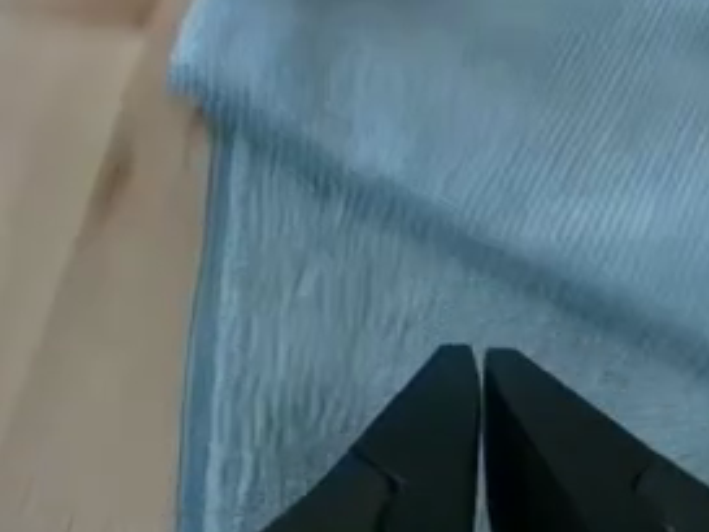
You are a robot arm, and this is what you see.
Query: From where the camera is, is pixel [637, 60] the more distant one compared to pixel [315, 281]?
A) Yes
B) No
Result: A
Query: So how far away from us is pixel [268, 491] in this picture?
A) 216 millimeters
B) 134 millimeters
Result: B
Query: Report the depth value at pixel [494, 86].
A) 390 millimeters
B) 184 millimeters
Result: B
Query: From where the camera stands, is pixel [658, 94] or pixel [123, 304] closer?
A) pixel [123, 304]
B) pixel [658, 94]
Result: A
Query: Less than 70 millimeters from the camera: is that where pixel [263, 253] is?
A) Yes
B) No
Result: B
